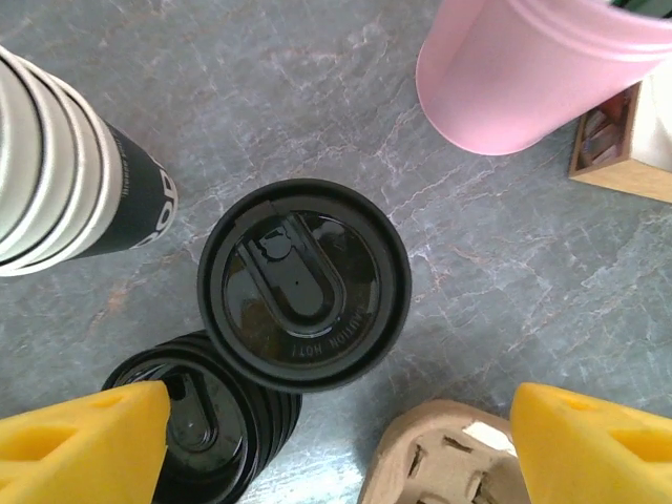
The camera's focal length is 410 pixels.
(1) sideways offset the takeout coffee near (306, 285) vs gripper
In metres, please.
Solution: I'd say 0.013 metres left.
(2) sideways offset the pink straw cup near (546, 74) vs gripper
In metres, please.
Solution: I'd say 0.083 metres right.
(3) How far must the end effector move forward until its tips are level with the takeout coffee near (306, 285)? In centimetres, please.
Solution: 6.7 centimetres or so.
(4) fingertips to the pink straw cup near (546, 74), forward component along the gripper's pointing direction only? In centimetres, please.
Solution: Looks like 11.1 centimetres.
